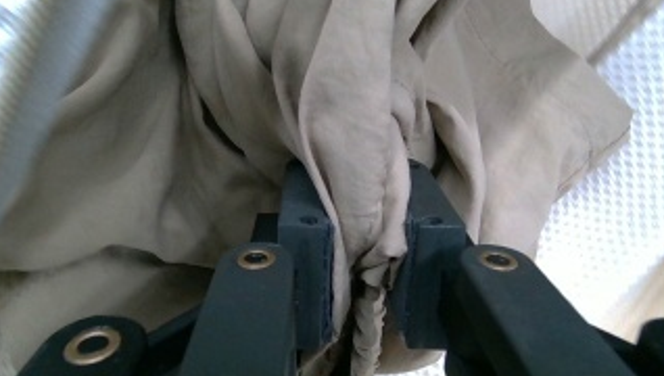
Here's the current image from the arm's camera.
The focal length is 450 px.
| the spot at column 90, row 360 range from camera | 0.054m |
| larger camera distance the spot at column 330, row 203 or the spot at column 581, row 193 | The spot at column 581, row 193 |
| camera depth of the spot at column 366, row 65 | 0.074m |
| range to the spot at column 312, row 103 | 0.075m |
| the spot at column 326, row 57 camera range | 0.074m |
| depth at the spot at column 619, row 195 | 0.178m |
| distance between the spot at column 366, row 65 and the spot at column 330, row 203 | 0.023m |
